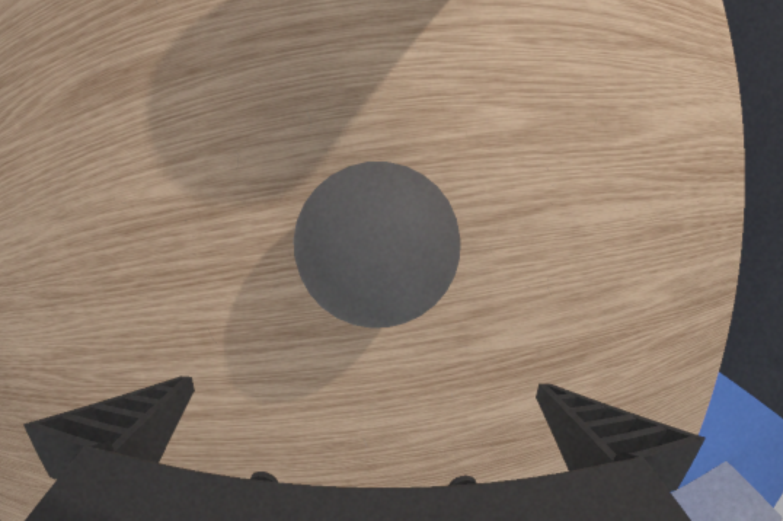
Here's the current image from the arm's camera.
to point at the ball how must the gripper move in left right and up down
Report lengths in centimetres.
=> Shift 0.4 centimetres to the right and 4.0 centimetres up.
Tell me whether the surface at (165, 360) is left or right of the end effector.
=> For the surface at (165, 360), it's left.
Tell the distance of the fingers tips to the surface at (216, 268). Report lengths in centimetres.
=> Distance is 11.7 centimetres.
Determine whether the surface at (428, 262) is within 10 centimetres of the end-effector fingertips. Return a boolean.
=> true
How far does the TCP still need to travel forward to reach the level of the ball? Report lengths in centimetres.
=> Close to 2.4 centimetres.
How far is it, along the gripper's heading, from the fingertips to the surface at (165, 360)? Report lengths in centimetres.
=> Around 8.4 centimetres to go.
